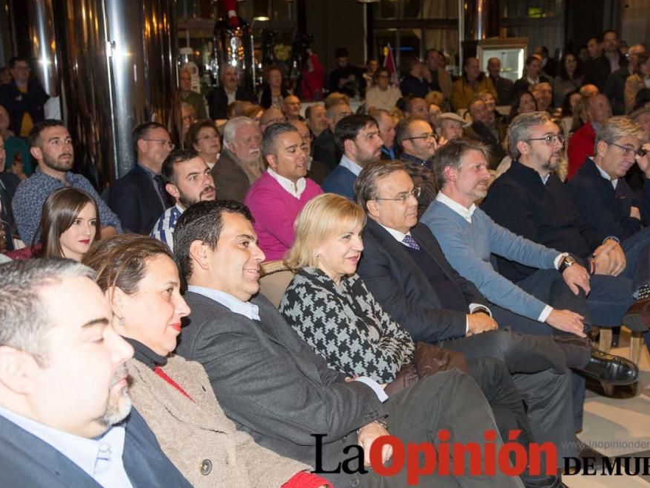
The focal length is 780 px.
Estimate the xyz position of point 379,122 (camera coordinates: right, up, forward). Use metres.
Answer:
(0.38, 0.85, 5.43)

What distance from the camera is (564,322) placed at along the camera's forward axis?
9.86 ft

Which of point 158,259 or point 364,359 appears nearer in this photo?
point 158,259

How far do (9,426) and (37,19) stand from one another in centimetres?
888

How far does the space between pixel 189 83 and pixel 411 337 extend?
5.98 meters

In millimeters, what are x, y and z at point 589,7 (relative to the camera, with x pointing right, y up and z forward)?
(5226, 4659, 15254)

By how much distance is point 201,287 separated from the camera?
2.14 m

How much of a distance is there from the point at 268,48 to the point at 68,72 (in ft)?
26.4

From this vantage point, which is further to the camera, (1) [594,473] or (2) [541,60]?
(2) [541,60]

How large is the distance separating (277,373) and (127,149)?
2732 mm

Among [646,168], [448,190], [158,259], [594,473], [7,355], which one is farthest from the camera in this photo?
[646,168]

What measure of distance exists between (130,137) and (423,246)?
201 centimetres

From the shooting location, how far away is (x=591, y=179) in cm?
395

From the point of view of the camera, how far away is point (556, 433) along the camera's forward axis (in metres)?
2.84

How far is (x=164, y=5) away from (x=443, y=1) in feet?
45.5

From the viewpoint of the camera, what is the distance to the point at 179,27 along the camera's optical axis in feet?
48.7

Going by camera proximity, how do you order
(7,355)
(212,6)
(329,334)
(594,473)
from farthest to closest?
(212,6) > (594,473) > (329,334) > (7,355)

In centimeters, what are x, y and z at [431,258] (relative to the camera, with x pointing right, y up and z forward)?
(43, -6, 312)

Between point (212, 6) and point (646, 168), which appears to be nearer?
point (646, 168)

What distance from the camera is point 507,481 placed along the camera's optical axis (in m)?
2.08

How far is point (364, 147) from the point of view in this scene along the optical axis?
4.41 m

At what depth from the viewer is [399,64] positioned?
17.0m

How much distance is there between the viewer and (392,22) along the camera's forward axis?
660 inches
